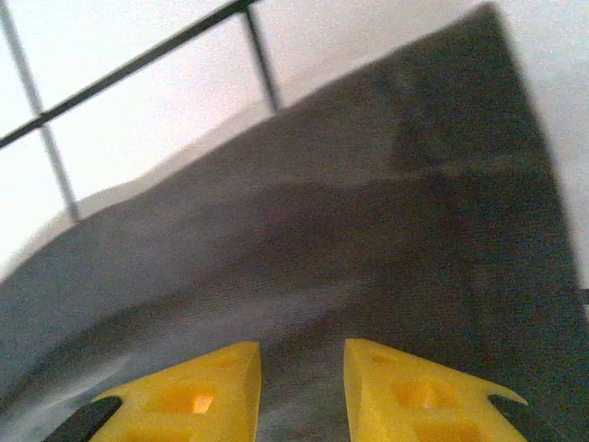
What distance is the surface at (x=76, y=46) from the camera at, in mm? 131 millimeters
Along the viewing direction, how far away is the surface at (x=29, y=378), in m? 0.159 meters
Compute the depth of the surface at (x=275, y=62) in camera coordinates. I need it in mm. 104 millimeters
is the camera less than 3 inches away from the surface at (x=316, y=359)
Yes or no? no
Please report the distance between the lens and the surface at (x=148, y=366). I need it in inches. 5.3 inches
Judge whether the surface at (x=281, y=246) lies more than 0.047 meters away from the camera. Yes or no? yes
